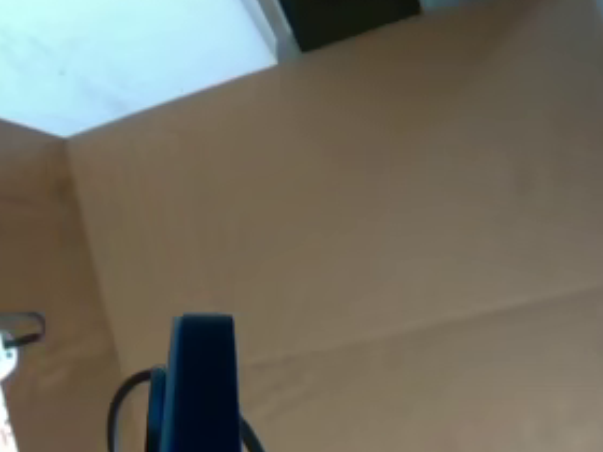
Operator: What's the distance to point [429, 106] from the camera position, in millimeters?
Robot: 977mm
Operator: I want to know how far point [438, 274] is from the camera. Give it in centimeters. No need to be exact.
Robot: 98cm
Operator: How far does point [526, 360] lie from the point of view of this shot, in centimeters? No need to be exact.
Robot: 96cm
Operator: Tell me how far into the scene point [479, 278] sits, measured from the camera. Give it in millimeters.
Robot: 970mm
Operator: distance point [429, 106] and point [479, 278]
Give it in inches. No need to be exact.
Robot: 9in
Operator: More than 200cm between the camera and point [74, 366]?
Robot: no
